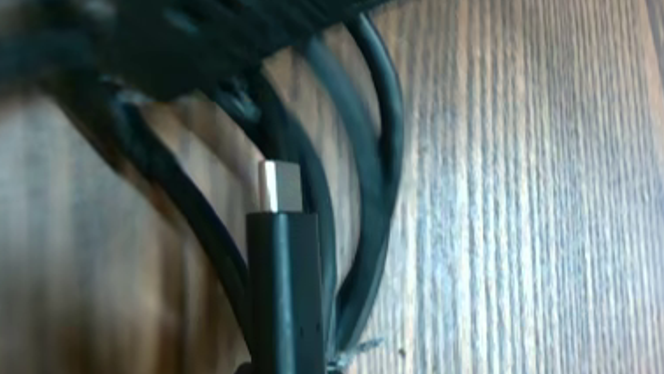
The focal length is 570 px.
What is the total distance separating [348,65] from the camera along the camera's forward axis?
15.1 cm

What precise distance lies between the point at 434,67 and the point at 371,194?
0.136ft

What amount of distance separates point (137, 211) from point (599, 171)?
5.38 inches

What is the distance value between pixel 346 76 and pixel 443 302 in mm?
65

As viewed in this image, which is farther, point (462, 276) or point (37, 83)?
point (462, 276)

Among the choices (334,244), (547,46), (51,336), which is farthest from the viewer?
(547,46)

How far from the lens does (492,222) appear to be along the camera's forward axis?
0.162m

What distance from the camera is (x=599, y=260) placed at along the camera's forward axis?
0.175 m

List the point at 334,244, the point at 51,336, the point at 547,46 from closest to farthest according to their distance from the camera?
the point at 51,336
the point at 334,244
the point at 547,46

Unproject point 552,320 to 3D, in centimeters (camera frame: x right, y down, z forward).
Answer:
(6.3, 3.8, 16.6)

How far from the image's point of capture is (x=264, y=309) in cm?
8.5

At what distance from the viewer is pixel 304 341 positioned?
0.086 meters

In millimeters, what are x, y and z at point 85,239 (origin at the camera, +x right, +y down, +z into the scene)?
(-54, 11, 121)

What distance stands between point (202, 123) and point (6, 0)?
50 millimetres

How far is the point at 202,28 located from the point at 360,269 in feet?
0.245

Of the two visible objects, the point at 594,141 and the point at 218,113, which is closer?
the point at 218,113

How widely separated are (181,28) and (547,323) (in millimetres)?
129

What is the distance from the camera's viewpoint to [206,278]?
13.0 cm

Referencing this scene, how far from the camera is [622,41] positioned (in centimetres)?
18.9

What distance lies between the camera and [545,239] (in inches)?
6.61

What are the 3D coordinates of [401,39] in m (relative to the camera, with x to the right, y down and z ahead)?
(0.019, -0.040, 0.157)

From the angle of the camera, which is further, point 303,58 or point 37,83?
point 303,58

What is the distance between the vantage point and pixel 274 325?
8.4cm
